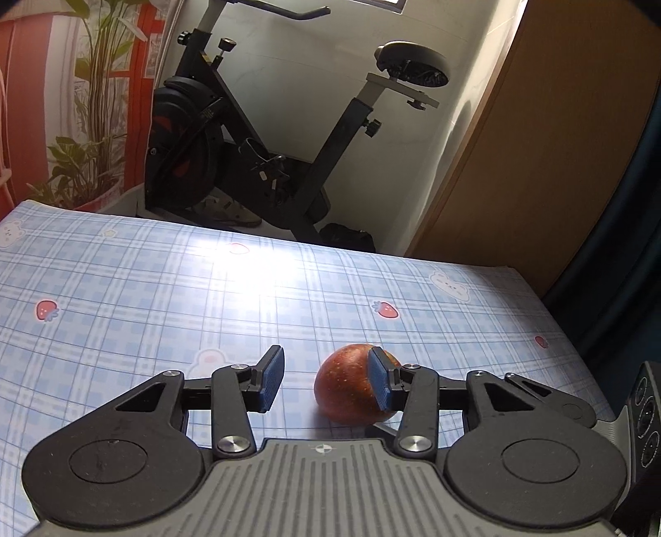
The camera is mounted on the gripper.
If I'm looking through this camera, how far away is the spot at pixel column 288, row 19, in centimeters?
82 centimeters
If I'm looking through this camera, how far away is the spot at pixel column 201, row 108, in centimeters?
81 centimeters
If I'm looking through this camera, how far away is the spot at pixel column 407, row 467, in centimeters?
5 centimeters
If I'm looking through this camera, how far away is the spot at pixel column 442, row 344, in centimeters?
32 centimeters
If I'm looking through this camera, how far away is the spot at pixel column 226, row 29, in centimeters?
86 centimeters
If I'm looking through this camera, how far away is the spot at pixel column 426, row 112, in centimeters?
93 centimeters
